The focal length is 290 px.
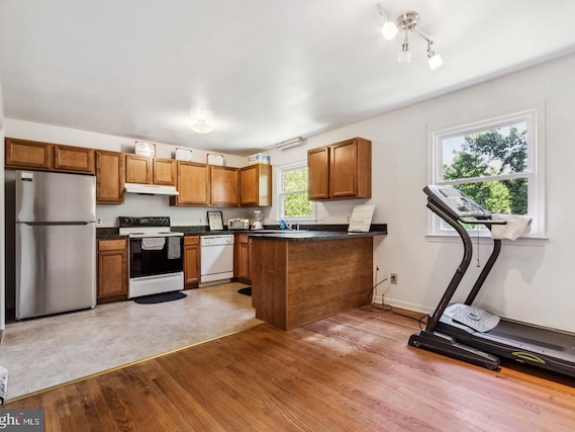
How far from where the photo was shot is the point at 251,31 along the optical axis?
217 centimetres

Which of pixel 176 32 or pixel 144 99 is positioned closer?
pixel 176 32

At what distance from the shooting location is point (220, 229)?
5.86 m

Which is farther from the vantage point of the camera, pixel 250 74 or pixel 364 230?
pixel 364 230

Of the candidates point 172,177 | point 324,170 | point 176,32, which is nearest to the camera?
point 176,32

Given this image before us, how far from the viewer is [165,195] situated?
5216 mm

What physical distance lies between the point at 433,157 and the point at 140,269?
428cm

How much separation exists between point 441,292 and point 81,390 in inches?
133

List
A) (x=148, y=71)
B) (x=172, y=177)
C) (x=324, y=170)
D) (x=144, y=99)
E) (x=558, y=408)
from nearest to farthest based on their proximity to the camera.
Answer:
1. (x=558, y=408)
2. (x=148, y=71)
3. (x=144, y=99)
4. (x=324, y=170)
5. (x=172, y=177)

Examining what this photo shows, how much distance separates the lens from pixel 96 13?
2.01m

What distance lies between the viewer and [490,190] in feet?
9.64

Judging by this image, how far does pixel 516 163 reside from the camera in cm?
276

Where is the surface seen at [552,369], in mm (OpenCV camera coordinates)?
(1849, 1073, 1942)

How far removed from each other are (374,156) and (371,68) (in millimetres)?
1437

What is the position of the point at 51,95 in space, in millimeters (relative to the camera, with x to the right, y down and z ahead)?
(-2605, -1327, 3267)

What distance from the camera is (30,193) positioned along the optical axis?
354cm

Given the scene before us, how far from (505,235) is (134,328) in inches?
146

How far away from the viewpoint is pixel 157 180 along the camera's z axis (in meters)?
4.83

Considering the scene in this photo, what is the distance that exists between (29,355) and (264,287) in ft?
6.82

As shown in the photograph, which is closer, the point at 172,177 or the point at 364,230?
the point at 364,230

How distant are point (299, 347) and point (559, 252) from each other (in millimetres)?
2448

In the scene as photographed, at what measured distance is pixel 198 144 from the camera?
17.6 ft

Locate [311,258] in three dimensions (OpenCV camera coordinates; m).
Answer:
(0.27, 0.46, 3.13)
